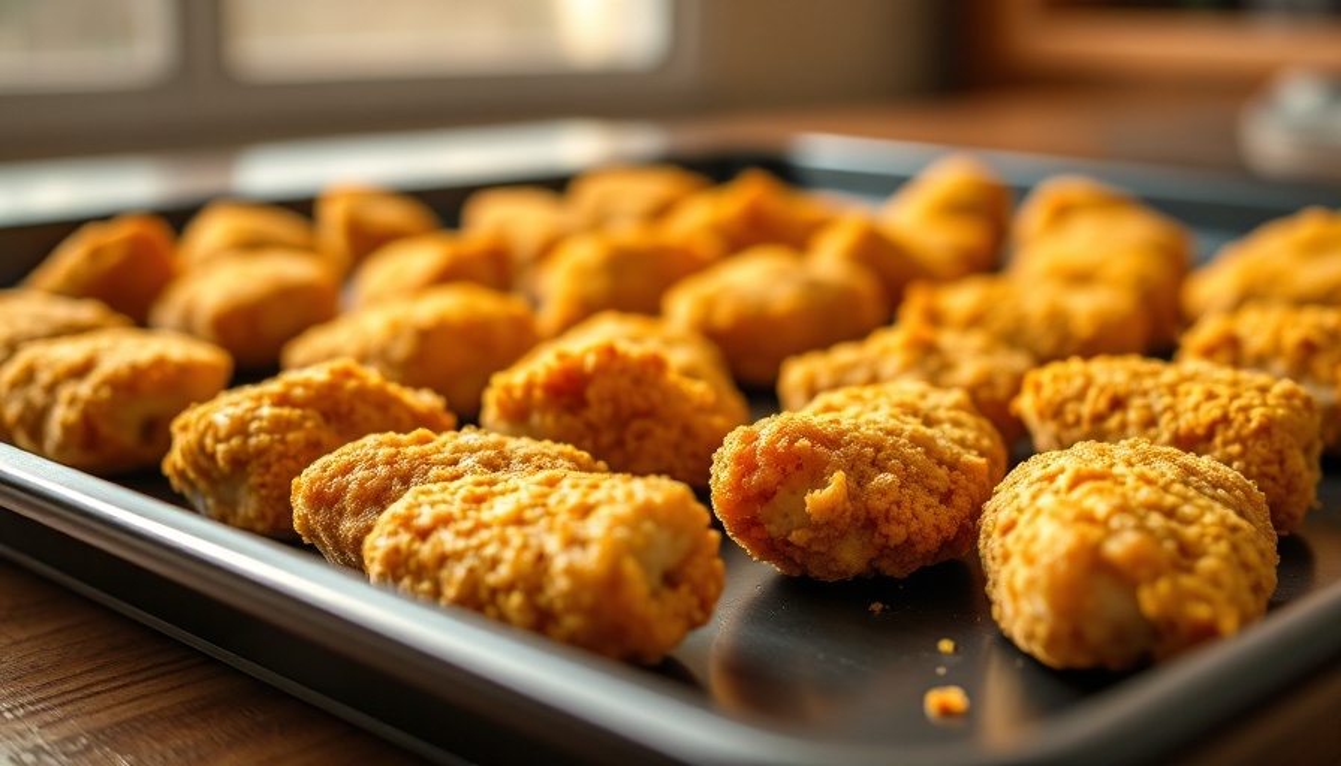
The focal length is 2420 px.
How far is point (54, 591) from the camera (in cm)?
40.9
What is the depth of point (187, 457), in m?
0.42
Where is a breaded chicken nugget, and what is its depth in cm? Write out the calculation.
Pixel: (558, 555)
Opposite edges: (370, 531), (723, 576)
Size in the image = sqrt((723 - 370)^2 + (576 - 531)^2) = 356 px
Real size ≈ 5.0 cm
Depth = focal length * real size / size in the image = 2420 * 5.0 / 356 = 34.0 cm
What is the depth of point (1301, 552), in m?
0.41
